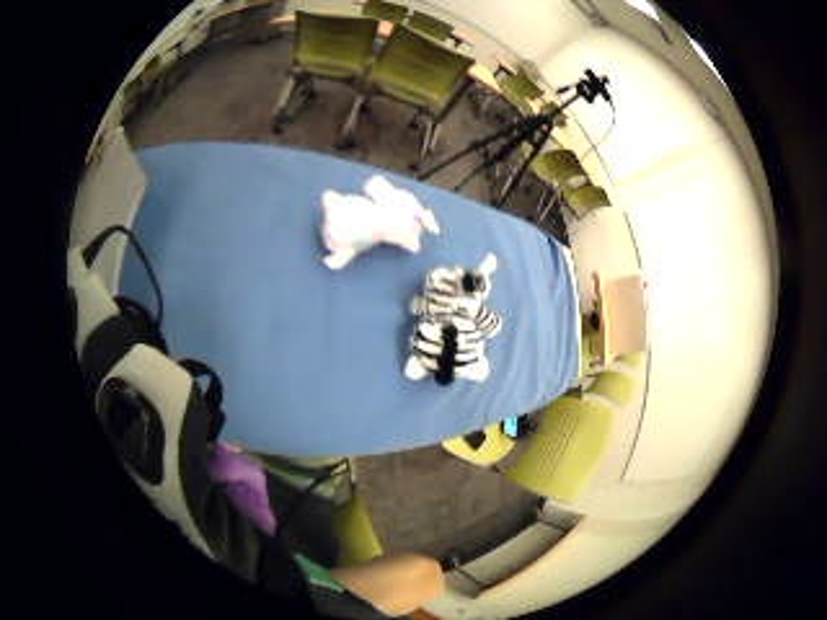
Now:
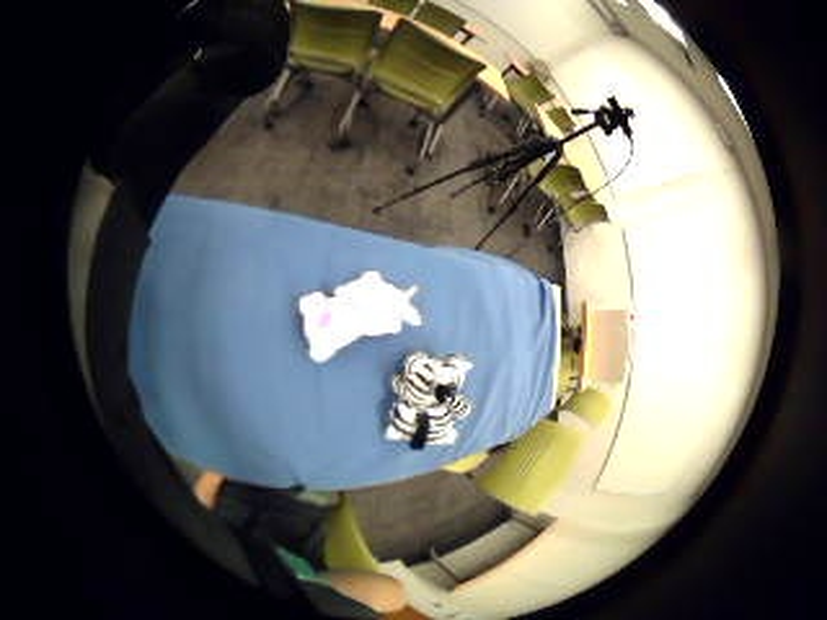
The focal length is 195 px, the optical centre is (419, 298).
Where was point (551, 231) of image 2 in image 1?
[555, 221]
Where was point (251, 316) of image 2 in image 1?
[272, 227]
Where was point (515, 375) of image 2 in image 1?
[539, 325]
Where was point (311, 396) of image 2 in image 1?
[323, 312]
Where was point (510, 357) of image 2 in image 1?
[531, 304]
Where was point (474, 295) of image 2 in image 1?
[487, 235]
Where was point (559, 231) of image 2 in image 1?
[562, 220]
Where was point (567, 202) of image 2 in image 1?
[566, 189]
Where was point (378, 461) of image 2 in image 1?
[399, 405]
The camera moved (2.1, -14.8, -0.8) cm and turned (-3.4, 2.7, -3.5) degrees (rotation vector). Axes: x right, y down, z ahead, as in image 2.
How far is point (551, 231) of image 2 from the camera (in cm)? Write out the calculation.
Match in image 1: (555, 221)
Lens distortion: too large to triangulate
Depth by eye: about 212.9 cm
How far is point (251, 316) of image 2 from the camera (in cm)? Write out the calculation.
Match in image 1: (272, 227)
Lens distortion: too large to triangulate
Depth by eye: about 21.1 cm
